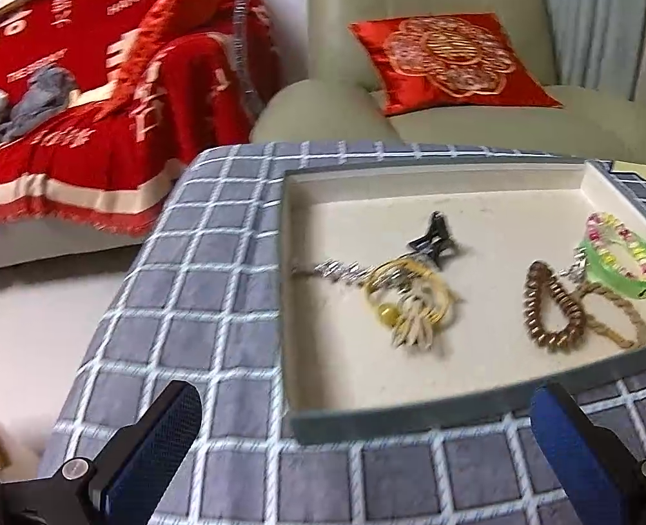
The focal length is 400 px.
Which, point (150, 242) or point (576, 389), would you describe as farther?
point (150, 242)

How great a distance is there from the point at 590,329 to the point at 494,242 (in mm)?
98

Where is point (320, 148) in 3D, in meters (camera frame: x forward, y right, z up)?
(0.414, -0.004, 0.122)

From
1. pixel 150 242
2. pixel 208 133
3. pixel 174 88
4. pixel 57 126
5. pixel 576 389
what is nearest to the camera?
pixel 576 389

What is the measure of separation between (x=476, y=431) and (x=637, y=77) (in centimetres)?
128.7

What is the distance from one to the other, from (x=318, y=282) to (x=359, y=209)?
0.287 ft

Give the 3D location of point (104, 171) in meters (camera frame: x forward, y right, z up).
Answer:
(0.810, -0.513, 0.211)

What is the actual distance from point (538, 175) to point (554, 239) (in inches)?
3.19

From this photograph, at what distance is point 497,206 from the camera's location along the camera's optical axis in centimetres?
31.0

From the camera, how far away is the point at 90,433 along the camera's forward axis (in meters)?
0.180

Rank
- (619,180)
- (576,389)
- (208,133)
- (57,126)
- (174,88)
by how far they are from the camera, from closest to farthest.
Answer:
(576,389), (619,180), (174,88), (208,133), (57,126)

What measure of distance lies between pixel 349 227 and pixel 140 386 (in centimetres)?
18.5

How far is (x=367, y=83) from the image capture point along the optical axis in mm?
998

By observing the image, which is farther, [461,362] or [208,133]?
[208,133]

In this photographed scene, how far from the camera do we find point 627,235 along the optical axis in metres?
0.249

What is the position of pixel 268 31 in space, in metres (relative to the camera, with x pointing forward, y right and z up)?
(1.248, -0.214, 0.822)

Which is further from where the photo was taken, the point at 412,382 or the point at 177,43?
the point at 177,43

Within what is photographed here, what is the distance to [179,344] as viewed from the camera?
227 mm

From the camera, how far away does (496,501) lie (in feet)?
0.470

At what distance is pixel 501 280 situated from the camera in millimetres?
244

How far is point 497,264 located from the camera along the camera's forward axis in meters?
0.256

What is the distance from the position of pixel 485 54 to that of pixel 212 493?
976 millimetres

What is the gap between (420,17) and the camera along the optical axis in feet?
2.899
